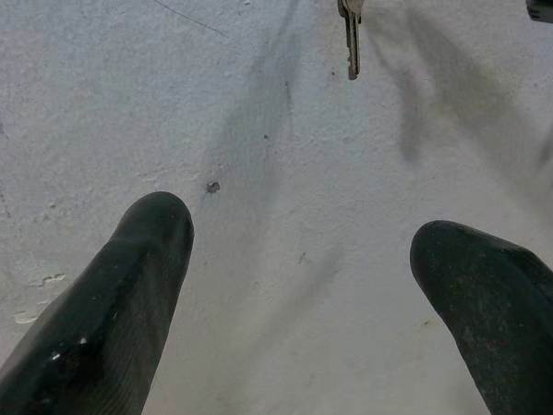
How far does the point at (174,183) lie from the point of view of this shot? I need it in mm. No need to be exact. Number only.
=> 205
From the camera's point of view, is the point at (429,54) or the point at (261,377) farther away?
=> point at (261,377)
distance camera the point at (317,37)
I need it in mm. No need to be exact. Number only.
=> 187
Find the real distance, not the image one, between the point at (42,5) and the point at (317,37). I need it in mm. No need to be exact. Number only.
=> 121
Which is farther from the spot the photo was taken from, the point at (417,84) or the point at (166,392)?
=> point at (166,392)
